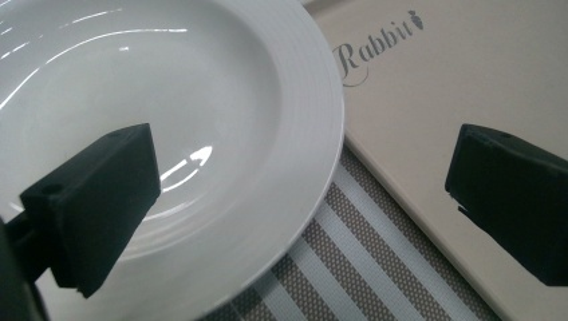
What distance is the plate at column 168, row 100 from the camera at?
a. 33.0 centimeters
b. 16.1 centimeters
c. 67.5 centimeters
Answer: b.
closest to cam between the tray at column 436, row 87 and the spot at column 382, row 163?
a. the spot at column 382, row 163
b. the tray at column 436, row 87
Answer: a.
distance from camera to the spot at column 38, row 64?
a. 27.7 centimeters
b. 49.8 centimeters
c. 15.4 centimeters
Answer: c.
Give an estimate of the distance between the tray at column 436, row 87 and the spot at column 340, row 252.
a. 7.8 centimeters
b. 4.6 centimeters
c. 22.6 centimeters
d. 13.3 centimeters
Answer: d.
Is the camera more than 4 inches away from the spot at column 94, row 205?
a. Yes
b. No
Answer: b.
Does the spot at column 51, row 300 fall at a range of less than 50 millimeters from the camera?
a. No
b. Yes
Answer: a.
